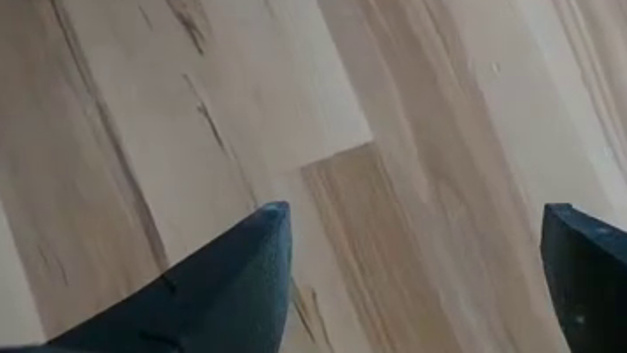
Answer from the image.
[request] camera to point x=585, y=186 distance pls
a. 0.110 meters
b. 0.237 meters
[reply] b. 0.237 meters
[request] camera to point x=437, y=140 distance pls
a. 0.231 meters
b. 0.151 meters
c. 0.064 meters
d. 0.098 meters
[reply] a. 0.231 meters
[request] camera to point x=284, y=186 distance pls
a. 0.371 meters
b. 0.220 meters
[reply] b. 0.220 meters
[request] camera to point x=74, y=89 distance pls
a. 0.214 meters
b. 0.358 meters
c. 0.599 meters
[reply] a. 0.214 meters
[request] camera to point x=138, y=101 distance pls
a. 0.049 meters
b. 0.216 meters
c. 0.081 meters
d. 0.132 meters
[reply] b. 0.216 meters
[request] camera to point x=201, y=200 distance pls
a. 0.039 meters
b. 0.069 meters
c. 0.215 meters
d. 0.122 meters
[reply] c. 0.215 meters
